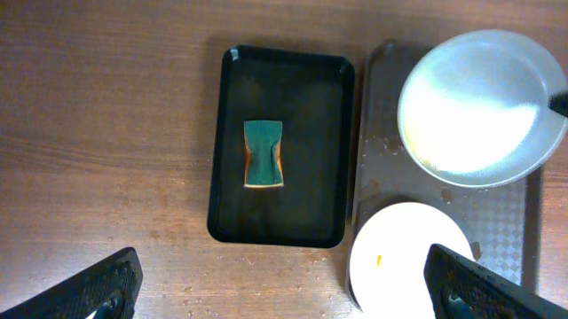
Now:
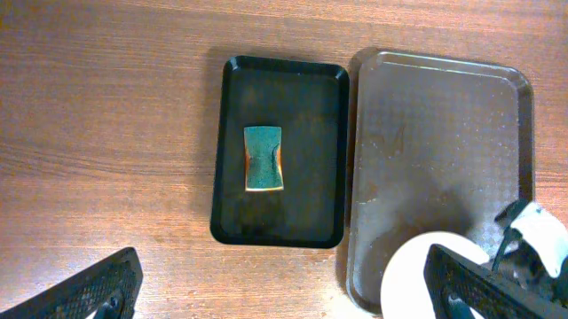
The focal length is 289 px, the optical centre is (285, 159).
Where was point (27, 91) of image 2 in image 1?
[16, 79]
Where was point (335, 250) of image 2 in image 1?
[335, 249]
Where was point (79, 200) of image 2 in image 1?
[72, 194]
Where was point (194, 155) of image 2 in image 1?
[191, 149]
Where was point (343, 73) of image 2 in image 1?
[348, 67]
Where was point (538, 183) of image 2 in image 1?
[546, 184]
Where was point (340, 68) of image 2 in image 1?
[345, 61]
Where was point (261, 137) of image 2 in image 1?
[261, 132]
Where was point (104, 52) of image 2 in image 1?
[97, 39]
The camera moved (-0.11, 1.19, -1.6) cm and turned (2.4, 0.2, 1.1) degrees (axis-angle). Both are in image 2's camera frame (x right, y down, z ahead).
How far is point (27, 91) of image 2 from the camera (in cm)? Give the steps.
In image 1: (16, 79)
Lens distortion: small
Corrected for the turn = (16, 79) rotated by (-2.4, -0.2, -1.1) degrees = (16, 97)
Disparity in x = 16 - 27 = -11 px
Pixels from centre = 16 - 285 = -269 px
Depth = (focal length · move right - pixels from centre · move ahead) / disparity = (289 · (-0.11) - (-269) · (-1.6)) / (-11) = (-31.79 - 430.4) / (-11) = -462.19 / (-11) = 42.0 cm
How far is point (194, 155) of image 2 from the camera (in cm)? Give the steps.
In image 1: (191, 149)
Lens distortion: small
Corrected for the turn = (191, 149) rotated by (-2.4, -0.2, -1.1) degrees = (190, 163)
Disparity in y = 163 - 155 = 8 px, too small to triangulate
Depth ≈ 44.0 cm
